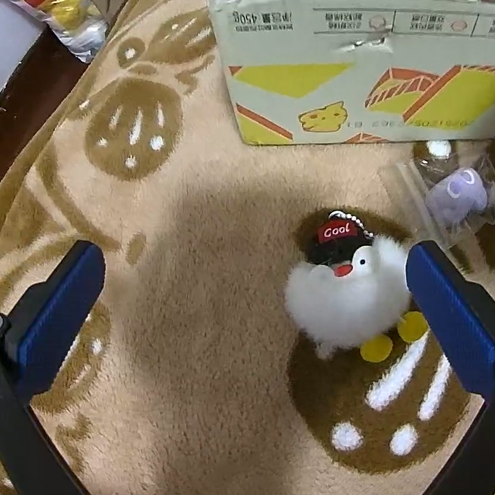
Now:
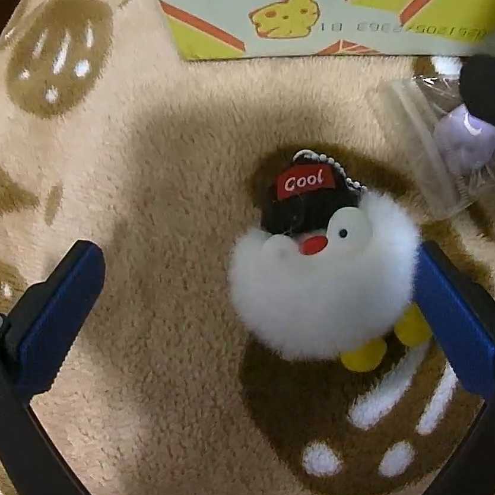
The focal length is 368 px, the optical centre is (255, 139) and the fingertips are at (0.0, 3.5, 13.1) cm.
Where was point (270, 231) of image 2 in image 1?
[314, 263]
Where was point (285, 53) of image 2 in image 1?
[321, 141]
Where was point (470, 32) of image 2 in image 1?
[455, 123]
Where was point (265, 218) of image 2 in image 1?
[310, 256]
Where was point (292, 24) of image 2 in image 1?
[327, 122]
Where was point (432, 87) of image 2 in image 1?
[425, 166]
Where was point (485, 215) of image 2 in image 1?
[464, 255]
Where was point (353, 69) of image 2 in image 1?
[369, 153]
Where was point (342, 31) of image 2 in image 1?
[362, 127]
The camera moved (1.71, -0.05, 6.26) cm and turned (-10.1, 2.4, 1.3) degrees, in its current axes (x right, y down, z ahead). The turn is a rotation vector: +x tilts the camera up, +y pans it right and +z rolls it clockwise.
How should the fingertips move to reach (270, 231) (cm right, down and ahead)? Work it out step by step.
Match in image 1: (314, 263)
Lens distortion: too large to triangulate
Depth by eye ≈ 11.2 cm
Right of the camera = (x − centre x) × depth / focal length = (270 − 255) × 11.2 / 368 = 0.5 cm
Down from the camera = (y − centre y) × depth / focal length = (231 − 139) × 11.2 / 368 = 2.8 cm
From the fingertips = (right, down, depth) − fingertips = (0.5, 2.8, 11.2) − (0.0, 3.5, 13.1) = (0.5, -0.7, -1.9) cm
Would the fingertips close on that exact spot? maybe
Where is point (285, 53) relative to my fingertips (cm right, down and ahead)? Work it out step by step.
Match in image 1: (321, 141)
Lens distortion: too large to triangulate
Depth by eye ≈ 15.8 cm
Right of the camera = (x − centre x) × depth / focal length = (285 − 255) × 15.8 / 368 = 1.3 cm
Down from the camera = (y − centre y) × depth / focal length = (53 − 139) × 15.8 / 368 = -3.7 cm
From the fingertips = (right, down, depth) − fingertips = (1.3, -3.7, 15.8) − (0.0, 3.5, 13.1) = (1.3, -7.2, 2.7) cm
Would the fingertips close on that exact spot? no
